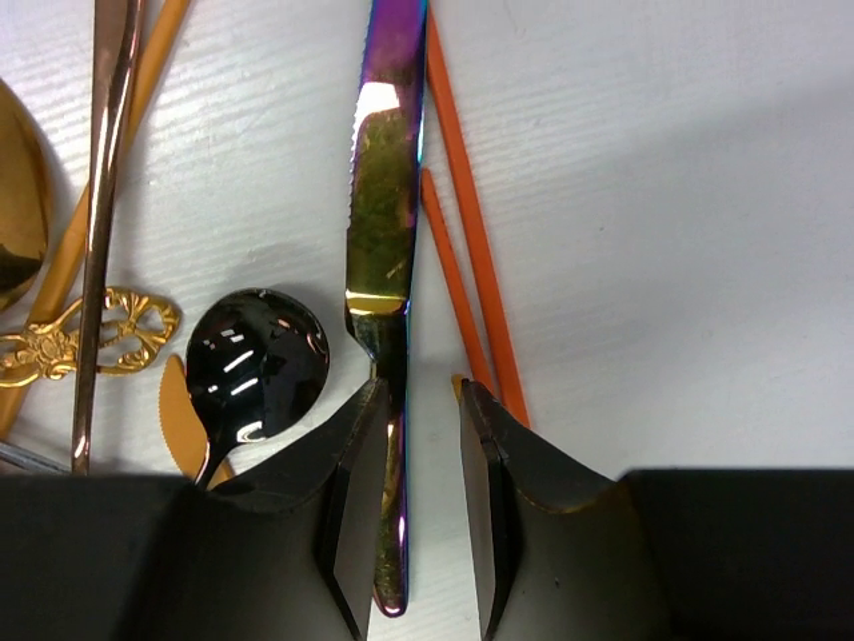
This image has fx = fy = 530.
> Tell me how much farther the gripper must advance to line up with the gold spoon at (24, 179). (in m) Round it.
0.03 m
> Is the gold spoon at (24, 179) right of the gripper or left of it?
left
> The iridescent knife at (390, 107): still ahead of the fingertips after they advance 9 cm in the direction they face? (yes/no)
no
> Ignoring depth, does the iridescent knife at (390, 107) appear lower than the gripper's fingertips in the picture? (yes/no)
no
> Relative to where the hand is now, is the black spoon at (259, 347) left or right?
left
